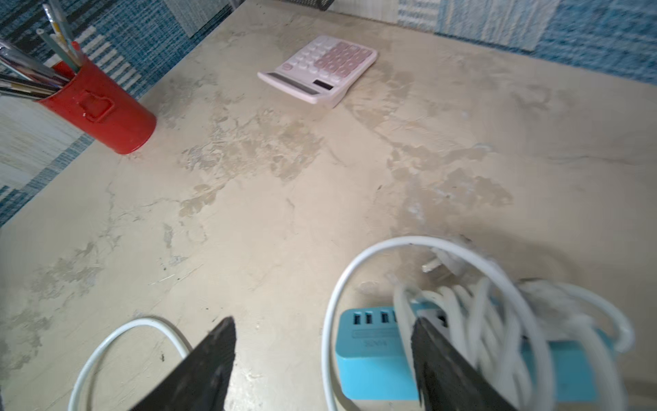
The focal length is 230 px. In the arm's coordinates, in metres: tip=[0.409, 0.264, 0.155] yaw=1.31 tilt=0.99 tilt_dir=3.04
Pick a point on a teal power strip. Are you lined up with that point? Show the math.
Teal power strip: pixel (373, 365)
Spot straight below the gripper: (353, 337)
Gap right in the picture ≈ 0.012 m
Gap up in the picture ≈ -0.015 m
Picture right, in the arm's axes = (cos(yaw), sin(yaw)) = (cos(1.31), sin(1.31)) = (0.258, 0.966)
Picture up, in the arm's axes = (-sin(yaw), cos(yaw)) = (-0.966, 0.258)
Move = gap right · picture right + gap up · picture up = 0.012 · (0.258, 0.966) + (-0.015) · (-0.966, 0.258) = (0.018, 0.008) m
Target = tip + move = (0.409, 0.264) + (0.018, 0.008) = (0.427, 0.272) m
Length of the move = √(0.018² + 0.008²) = 0.01970 m
Lined up (within 0.02 m)? 0.01970 < 0.02, so yes
